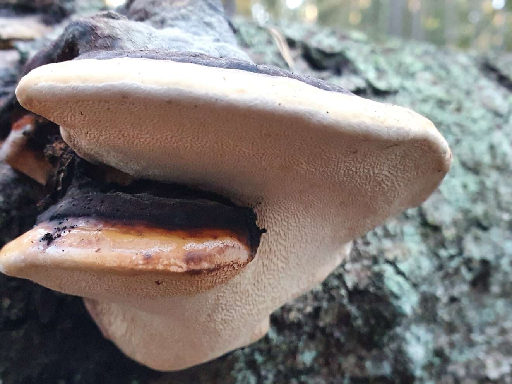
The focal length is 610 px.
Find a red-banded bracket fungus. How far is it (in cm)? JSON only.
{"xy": [231, 158], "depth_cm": 19.5}
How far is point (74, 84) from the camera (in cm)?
16.6
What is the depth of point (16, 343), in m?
0.29
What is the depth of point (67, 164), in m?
0.25
